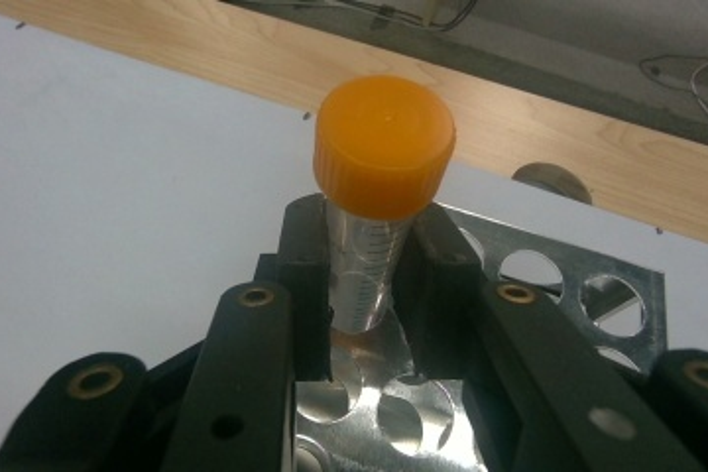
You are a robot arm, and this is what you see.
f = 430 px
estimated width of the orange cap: 1.8 cm.
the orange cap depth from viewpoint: 5.6 cm.
